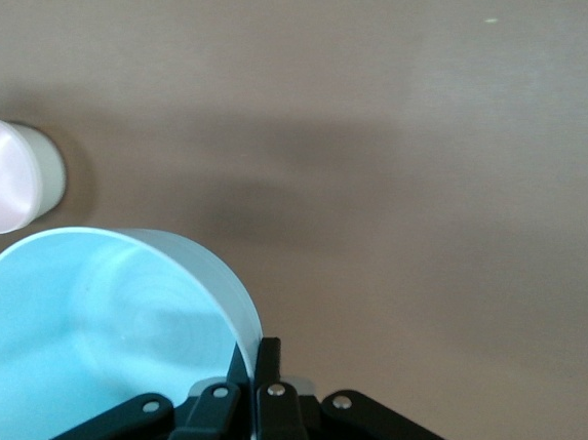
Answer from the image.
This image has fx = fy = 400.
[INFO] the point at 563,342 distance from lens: 33 centimetres
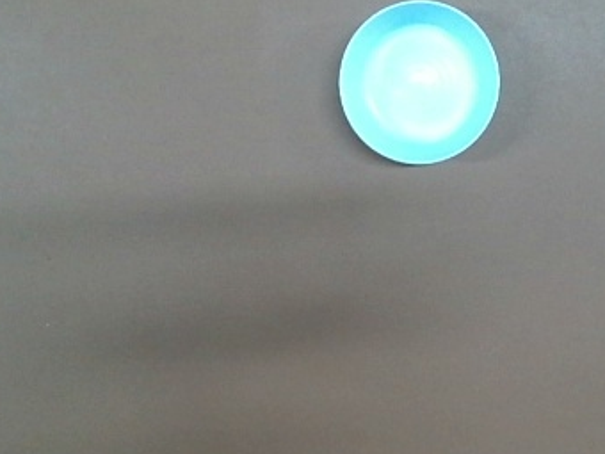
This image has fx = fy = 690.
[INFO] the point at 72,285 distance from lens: 63 centimetres
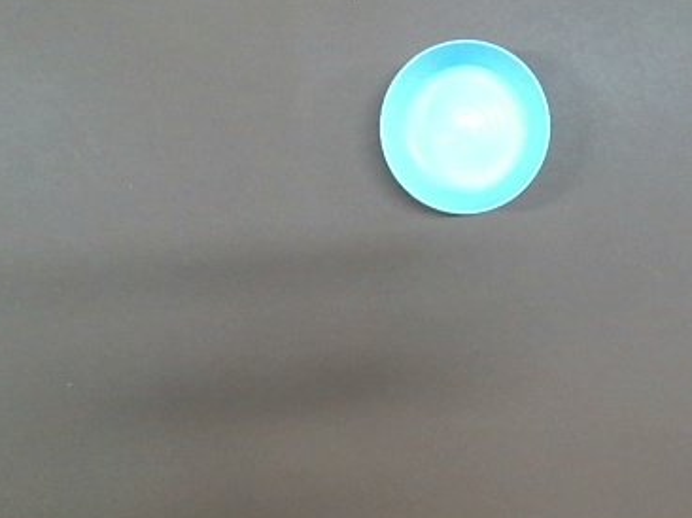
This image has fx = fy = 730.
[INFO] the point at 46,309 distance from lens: 63 centimetres
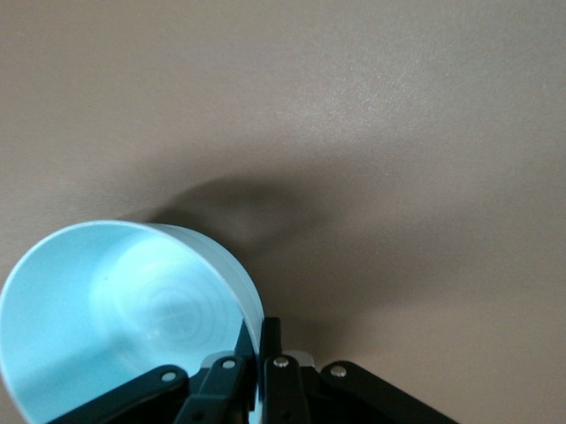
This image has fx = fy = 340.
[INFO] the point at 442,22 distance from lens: 15 centimetres
